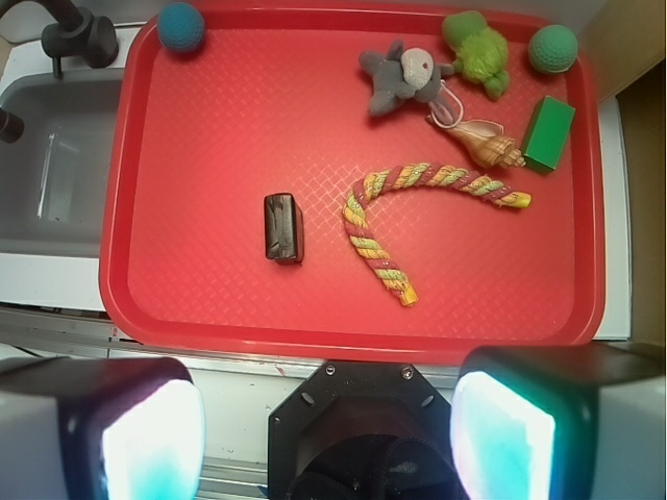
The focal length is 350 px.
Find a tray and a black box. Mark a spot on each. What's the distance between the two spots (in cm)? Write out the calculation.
Tray: at (188, 125), depth: about 30.7 cm
Black box: at (282, 226), depth: about 25.3 cm
Difference across the image: about 13.3 cm
Depth difference = 30.7 - 25.3 = 5.4 cm
Straight-line distance = sqrt(difference across the image^2 + depth difference^2) = sqrt(13.3^2 + 5.4^2) = 14.4 cm
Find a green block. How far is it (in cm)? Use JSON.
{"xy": [548, 133], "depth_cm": 27.9}
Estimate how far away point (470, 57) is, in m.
0.277
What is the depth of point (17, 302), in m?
0.305
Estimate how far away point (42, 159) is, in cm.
33.3
